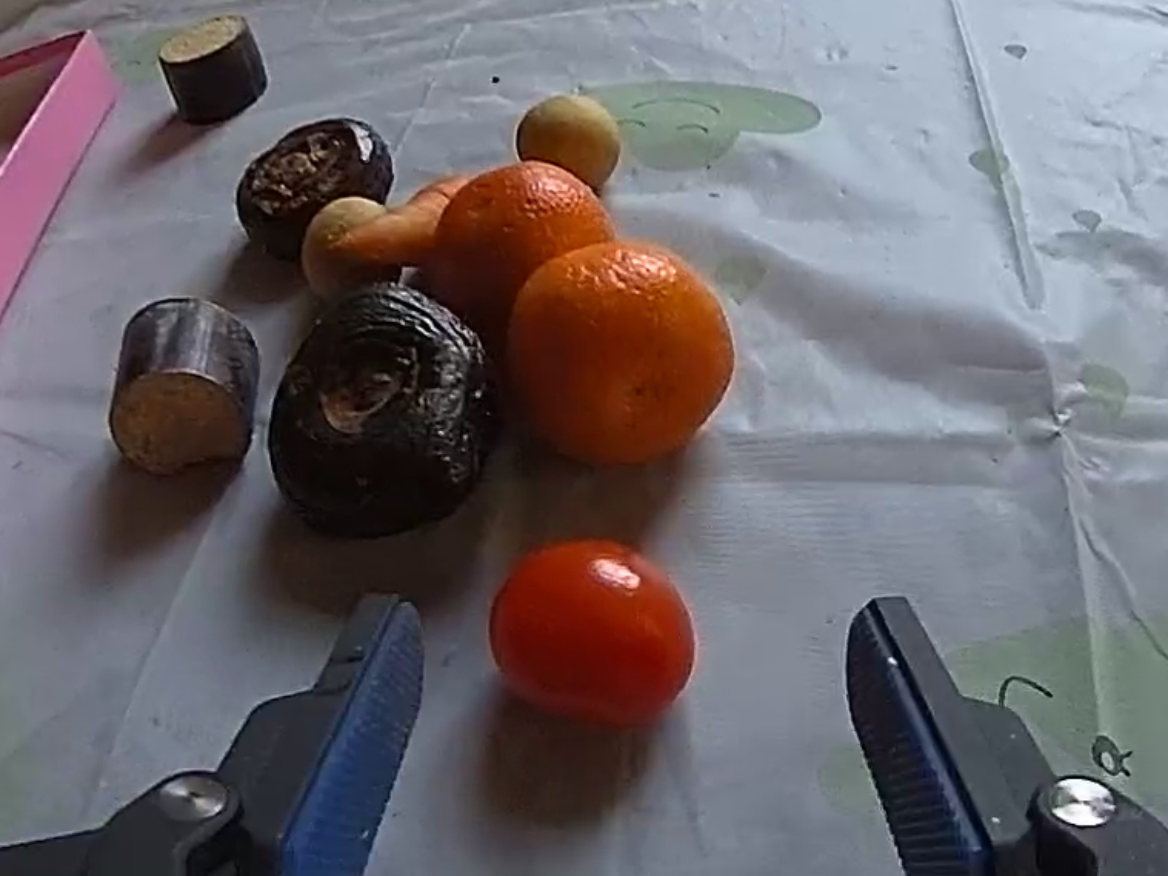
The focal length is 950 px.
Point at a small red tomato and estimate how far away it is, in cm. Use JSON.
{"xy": [591, 627], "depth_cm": 13.4}
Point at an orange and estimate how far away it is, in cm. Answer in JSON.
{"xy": [617, 356], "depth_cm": 16.1}
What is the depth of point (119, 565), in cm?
17.6
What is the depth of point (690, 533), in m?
0.168
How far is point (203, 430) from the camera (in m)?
0.185
